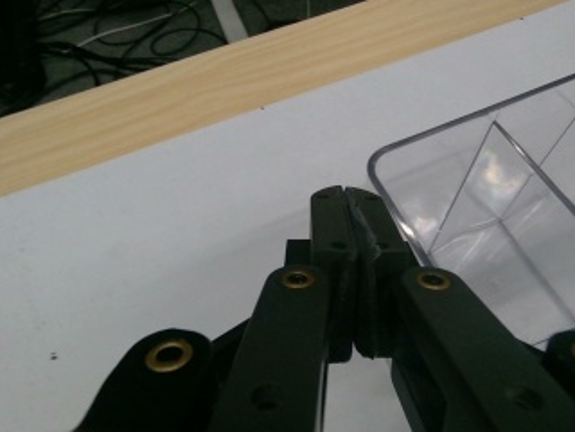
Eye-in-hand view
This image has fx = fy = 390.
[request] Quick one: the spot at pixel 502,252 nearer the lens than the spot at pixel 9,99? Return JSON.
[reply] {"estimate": true}
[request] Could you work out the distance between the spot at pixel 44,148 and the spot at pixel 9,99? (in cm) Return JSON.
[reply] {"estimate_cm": 117.3}
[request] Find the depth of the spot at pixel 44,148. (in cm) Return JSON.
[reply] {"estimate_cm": 28.8}
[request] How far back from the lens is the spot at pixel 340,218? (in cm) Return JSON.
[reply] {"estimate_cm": 9.6}
